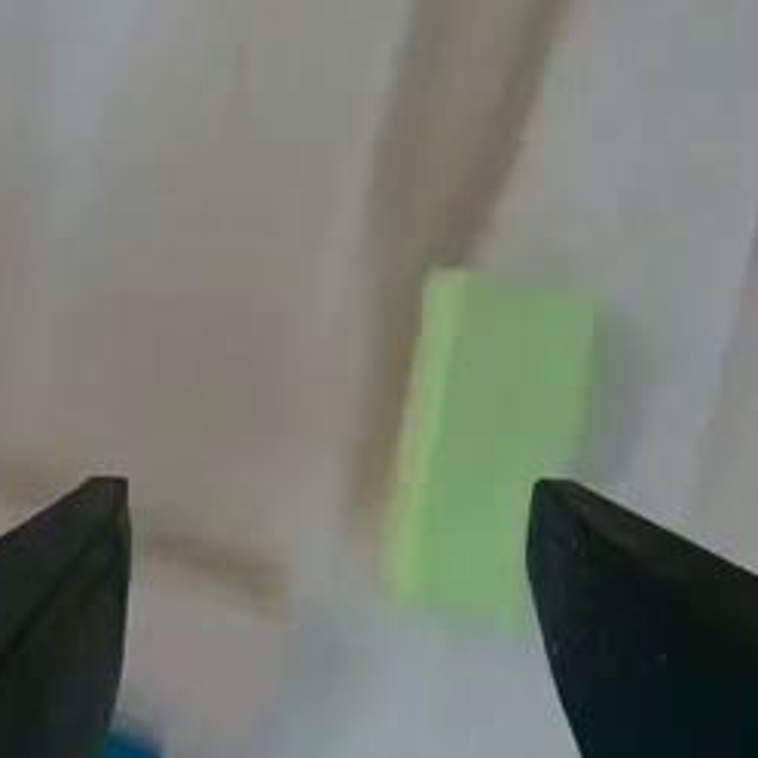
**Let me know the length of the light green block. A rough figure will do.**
7 centimetres

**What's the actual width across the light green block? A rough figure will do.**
3 centimetres

